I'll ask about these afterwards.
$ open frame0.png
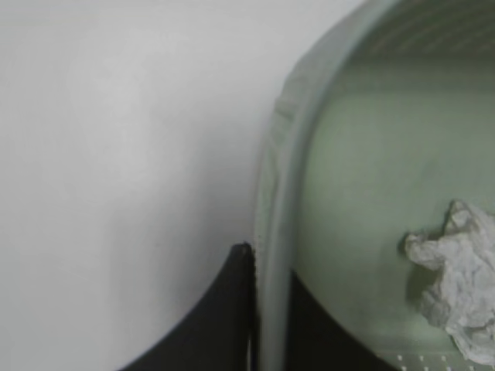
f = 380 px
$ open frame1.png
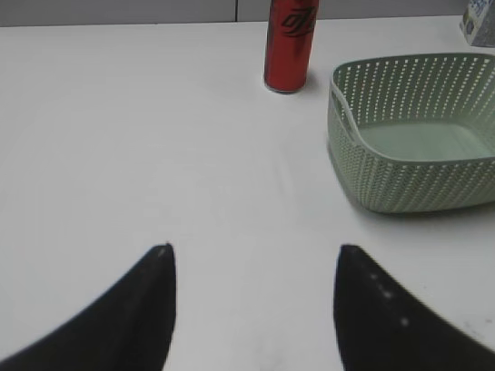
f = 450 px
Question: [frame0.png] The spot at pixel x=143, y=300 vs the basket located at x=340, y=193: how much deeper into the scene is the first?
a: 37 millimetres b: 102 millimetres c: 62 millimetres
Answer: a: 37 millimetres

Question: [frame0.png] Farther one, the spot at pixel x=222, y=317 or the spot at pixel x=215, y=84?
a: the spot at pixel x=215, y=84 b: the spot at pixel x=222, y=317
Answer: a: the spot at pixel x=215, y=84

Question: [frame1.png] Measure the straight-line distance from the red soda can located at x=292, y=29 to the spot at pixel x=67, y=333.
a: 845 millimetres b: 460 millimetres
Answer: b: 460 millimetres

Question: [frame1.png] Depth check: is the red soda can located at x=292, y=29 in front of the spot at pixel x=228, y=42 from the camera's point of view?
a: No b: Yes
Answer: b: Yes

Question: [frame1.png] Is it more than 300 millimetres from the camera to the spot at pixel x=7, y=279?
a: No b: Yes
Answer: b: Yes

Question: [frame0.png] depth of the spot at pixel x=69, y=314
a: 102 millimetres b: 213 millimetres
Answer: b: 213 millimetres

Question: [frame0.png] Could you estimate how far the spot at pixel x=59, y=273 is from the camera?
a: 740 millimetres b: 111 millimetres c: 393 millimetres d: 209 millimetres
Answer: d: 209 millimetres

